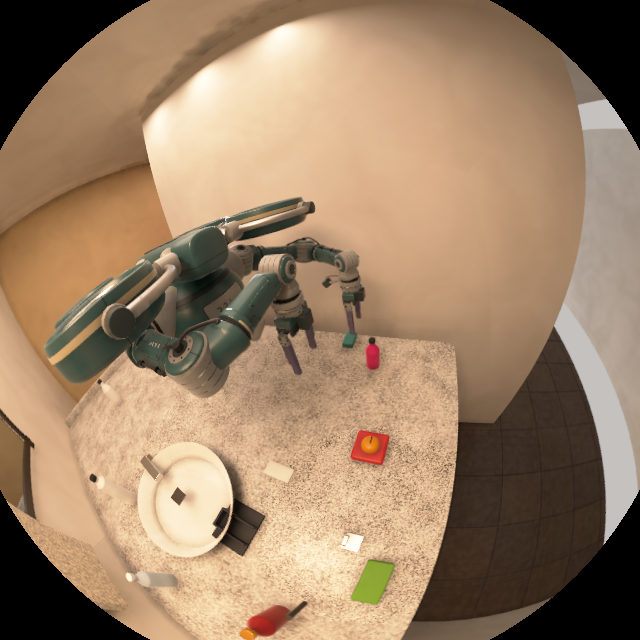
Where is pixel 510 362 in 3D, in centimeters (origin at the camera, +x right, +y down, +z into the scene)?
(106.0, 23.7, 87.3)

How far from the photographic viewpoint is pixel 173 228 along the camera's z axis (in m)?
1.21

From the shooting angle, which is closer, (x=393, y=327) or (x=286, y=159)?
(x=286, y=159)

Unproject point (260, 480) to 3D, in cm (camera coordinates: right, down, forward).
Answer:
(-18.3, 49.5, 52.9)

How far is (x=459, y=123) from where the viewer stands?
0.41 meters

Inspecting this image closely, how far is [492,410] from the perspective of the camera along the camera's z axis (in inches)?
44.34

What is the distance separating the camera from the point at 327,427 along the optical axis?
25.92 inches

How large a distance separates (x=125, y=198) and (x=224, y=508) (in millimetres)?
3005

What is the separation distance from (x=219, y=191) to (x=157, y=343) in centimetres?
98.2

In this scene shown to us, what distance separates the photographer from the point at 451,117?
413mm

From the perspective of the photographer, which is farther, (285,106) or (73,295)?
(73,295)

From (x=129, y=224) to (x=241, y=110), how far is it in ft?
7.09

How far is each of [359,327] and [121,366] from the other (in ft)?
5.85

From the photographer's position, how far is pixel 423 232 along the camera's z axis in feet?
2.40

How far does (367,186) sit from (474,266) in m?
0.53

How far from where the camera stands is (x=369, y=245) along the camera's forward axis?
854 millimetres

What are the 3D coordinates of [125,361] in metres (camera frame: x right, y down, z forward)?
(-1.536, 0.328, 1.219)

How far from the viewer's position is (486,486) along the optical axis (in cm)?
84.9

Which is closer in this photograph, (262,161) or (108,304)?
(108,304)

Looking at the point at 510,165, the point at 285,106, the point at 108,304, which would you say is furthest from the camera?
the point at 285,106

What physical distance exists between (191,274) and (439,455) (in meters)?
0.79

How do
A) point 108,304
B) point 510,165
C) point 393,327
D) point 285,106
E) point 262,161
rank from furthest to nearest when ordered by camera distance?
point 393,327 > point 262,161 > point 285,106 > point 510,165 > point 108,304

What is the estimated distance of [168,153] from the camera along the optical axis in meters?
0.83
